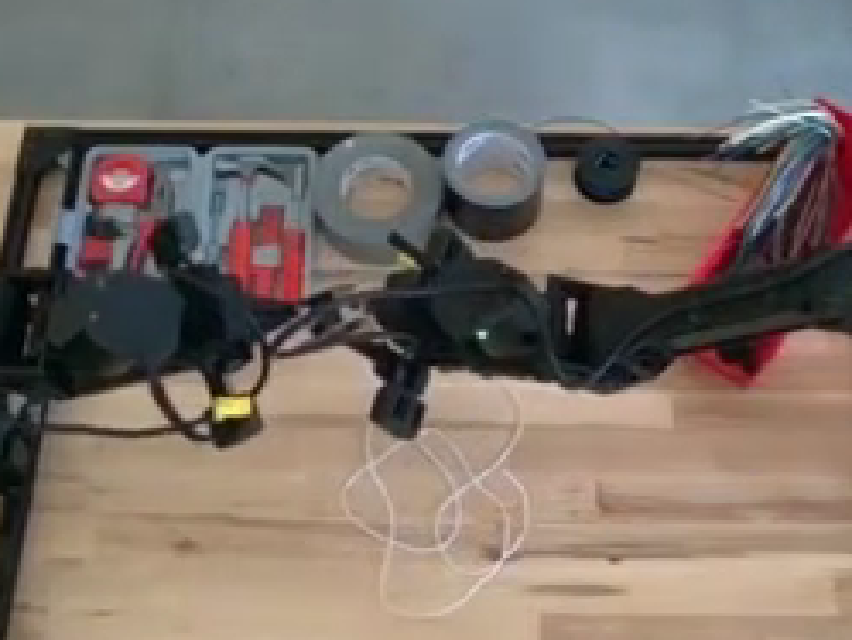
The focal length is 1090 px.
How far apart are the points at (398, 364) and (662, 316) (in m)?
0.24
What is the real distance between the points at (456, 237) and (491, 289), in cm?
14.5
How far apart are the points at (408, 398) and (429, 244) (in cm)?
13.7
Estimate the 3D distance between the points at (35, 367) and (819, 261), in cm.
52.7
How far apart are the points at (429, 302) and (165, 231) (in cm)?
21.2
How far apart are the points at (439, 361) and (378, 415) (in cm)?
7.0
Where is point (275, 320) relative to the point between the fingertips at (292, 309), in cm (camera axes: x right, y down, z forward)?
-1.0, 0.8, -2.5
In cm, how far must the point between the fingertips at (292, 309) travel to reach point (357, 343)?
7.7
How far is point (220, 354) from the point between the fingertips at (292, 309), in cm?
9.2
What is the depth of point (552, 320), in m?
0.85
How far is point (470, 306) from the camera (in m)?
0.81
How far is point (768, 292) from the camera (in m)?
0.76
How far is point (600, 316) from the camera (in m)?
0.84
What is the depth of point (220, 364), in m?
0.83
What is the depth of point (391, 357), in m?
0.93
